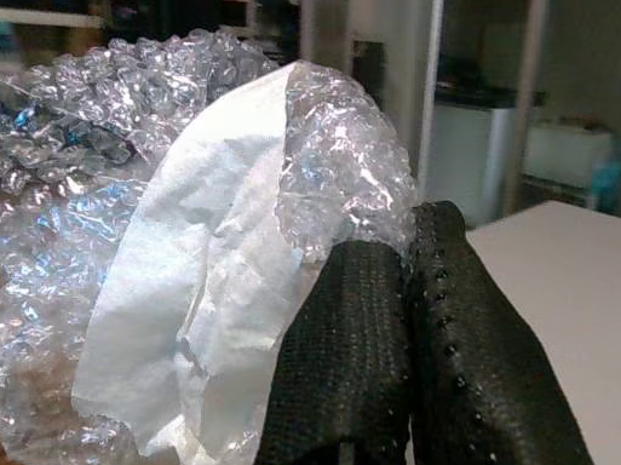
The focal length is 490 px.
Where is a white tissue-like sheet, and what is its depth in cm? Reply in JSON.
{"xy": [202, 279], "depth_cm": 10.6}
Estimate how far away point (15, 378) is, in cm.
11.0
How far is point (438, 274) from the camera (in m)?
0.072
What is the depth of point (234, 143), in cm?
10.8
